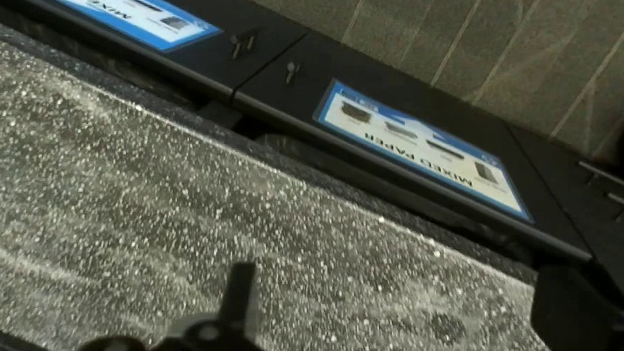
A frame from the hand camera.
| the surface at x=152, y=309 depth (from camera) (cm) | 49.8 |
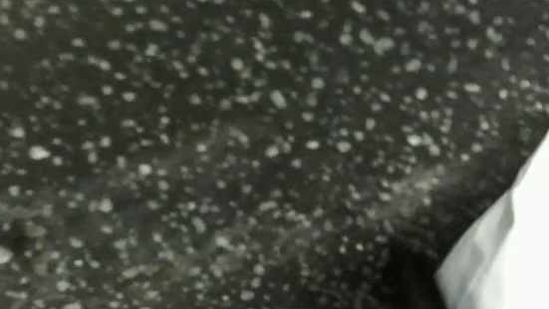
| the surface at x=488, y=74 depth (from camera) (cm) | 14.9 |
